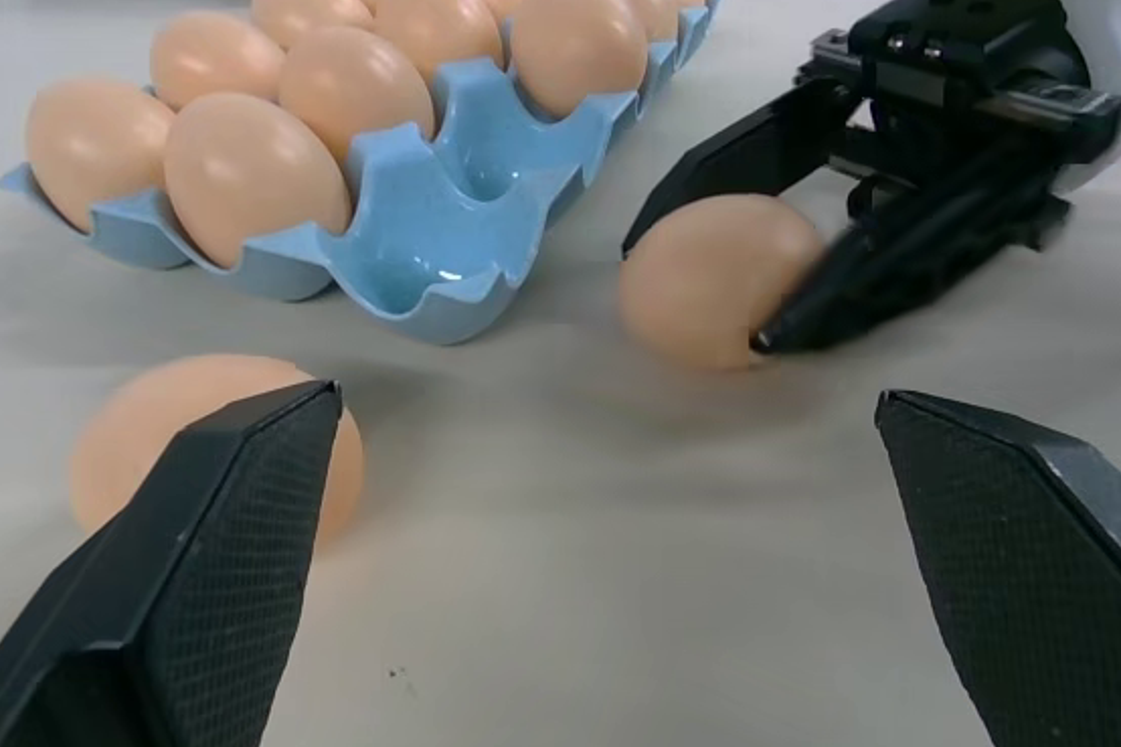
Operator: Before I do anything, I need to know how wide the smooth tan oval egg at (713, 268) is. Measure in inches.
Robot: Roughly 1.3 inches
